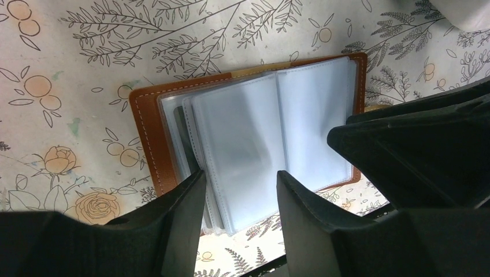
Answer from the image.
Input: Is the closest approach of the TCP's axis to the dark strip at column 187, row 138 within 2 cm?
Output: no
